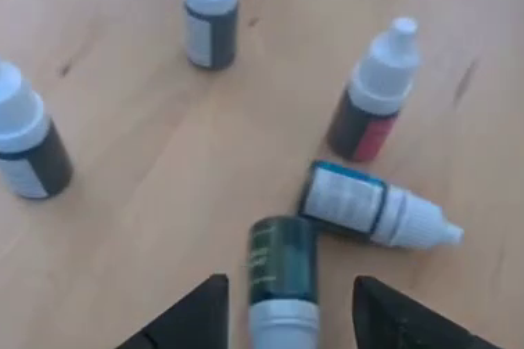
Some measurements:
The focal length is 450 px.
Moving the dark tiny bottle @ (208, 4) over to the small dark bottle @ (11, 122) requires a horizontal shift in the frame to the left.
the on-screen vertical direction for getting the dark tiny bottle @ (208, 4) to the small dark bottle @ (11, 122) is down
